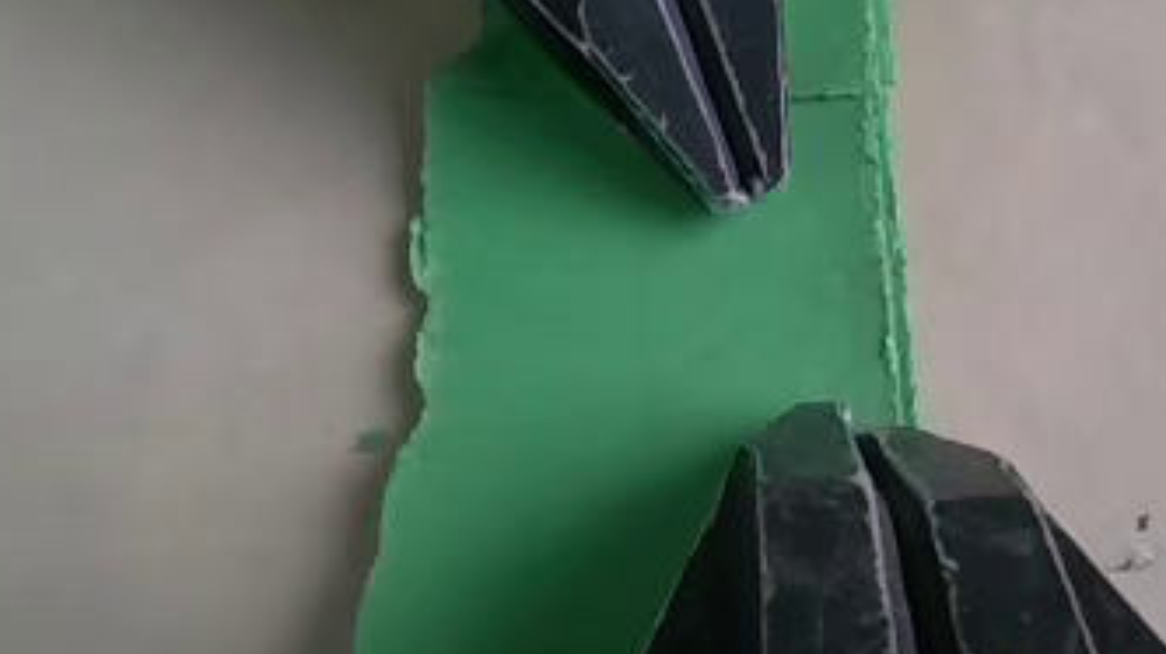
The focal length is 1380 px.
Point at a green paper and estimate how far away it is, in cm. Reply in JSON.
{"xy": [614, 337], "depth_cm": 11.3}
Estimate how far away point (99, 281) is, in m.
0.12
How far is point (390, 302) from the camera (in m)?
0.12
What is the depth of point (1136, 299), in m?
0.11
